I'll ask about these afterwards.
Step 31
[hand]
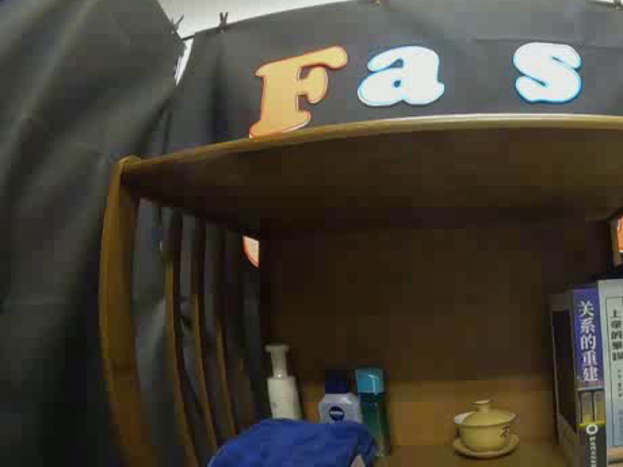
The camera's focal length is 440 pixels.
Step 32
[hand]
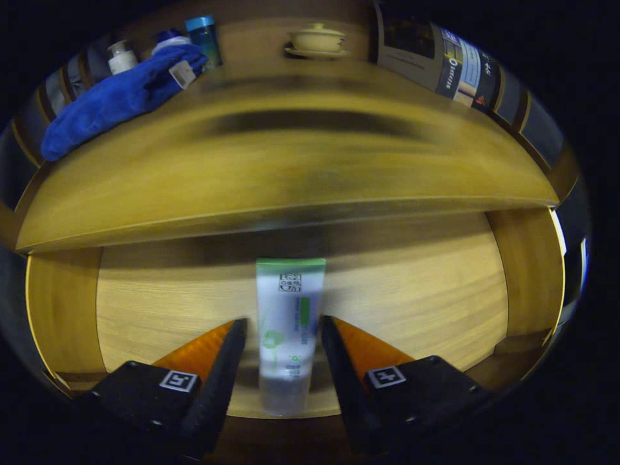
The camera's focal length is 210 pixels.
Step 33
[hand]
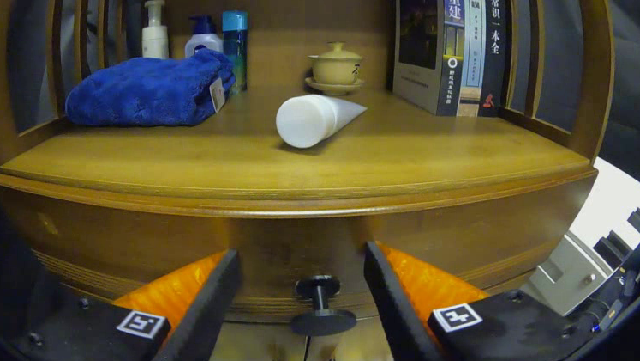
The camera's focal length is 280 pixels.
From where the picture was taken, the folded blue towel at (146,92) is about 20.6 centimeters away.
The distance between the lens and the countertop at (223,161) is 16.9 centimeters.
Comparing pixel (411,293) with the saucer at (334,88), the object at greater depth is the saucer at (334,88).
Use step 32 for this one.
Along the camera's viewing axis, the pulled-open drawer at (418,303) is 15.9 centimeters out.
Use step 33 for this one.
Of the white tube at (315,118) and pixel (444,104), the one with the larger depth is pixel (444,104).
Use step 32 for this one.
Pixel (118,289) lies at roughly 13.9 centimeters from the camera.
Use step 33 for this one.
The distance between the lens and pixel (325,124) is 17.6 centimeters.
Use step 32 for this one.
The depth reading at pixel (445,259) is 17.4 centimeters.
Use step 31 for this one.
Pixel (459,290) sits 71.3 centimeters from the camera.
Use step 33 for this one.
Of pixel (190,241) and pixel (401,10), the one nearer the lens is pixel (190,241).
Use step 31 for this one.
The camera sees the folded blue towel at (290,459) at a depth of 50.2 centimeters.
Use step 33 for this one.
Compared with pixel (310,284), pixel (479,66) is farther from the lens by 11.8 centimeters.
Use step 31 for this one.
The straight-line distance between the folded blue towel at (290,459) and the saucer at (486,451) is 29.5 centimeters.
